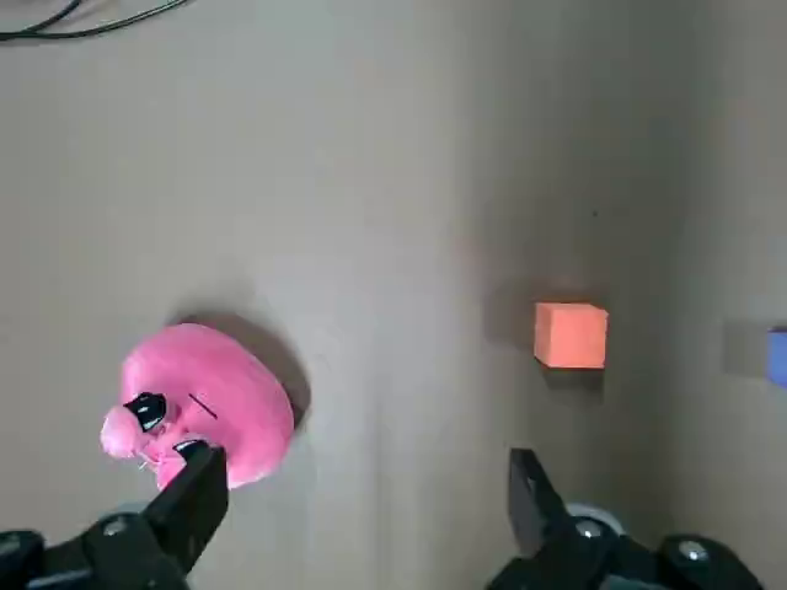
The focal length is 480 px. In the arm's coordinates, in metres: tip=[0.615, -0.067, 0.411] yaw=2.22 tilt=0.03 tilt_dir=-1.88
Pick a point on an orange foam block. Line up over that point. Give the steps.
Orange foam block: at (569, 328)
Spot straight below the gripper: (400, 308)
Offset right in the picture: about 0.181 m
Offset up in the picture: about -0.015 m
Picture right, in the arm's axes = (cos(yaw), sin(yaw)) = (cos(2.22), sin(2.22)) = (-0.605, 0.797)
Picture up, in the arm's axes = (-sin(yaw), cos(yaw)) = (-0.797, -0.605)
Move = offset right * picture right + offset up * picture up = 0.181 * (-0.605, 0.797) + (-0.015) * (-0.797, -0.605) = (-0.098, 0.153) m
New position = tip + move = (0.615, -0.067) + (-0.098, 0.153) = (0.517, 0.086) m
Distance to move = sqrt((-0.098)^2 + 0.153^2) = 0.182 m
Lined up before the move (within 0.02 m)? 0.182 >= 0.02, so no
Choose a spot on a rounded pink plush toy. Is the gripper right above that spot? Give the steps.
Rounded pink plush toy: at (192, 386)
Spot straight below the gripper: (400, 308)
Offset right in the picture: about -0.200 m
Offset up in the picture: about -0.062 m
Picture right, in the arm's axes = (cos(yaw), sin(yaw)) = (cos(2.22), sin(2.22)) = (-0.605, 0.797)
Picture up, in the arm's axes = (-sin(yaw), cos(yaw)) = (-0.797, -0.605)
Move = offset right * picture right + offset up * picture up = -0.200 * (-0.605, 0.797) + (-0.062) * (-0.797, -0.605) = (0.170, -0.122) m
New position = tip + move = (0.615, -0.067) + (0.170, -0.122) = (0.785, -0.189) m
Distance to move = sqrt(0.170^2 + (-0.122)^2) = 0.209 m
Lined up (within 0.02 m)? 0.209 >= 0.02, so no
